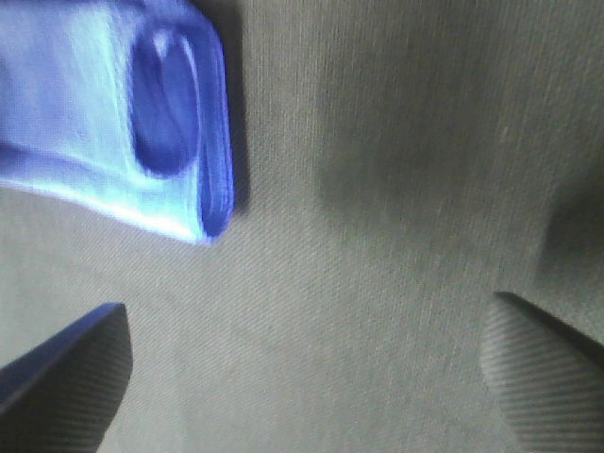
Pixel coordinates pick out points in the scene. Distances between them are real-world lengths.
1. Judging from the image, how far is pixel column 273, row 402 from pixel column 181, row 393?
About 2.5 inches.
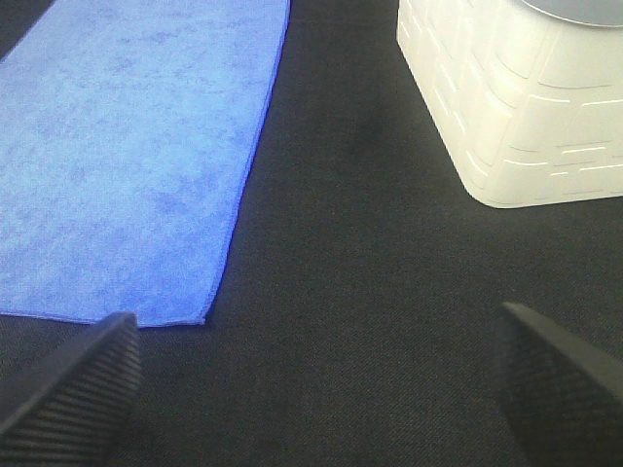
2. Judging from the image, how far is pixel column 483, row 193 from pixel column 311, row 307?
About 7.2 inches.
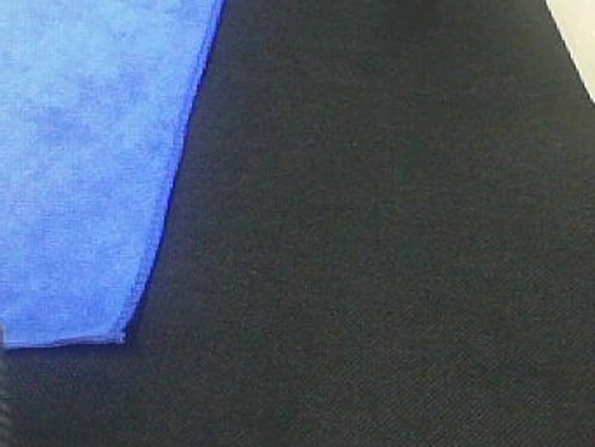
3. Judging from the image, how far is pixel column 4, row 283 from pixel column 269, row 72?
About 6.9 inches.
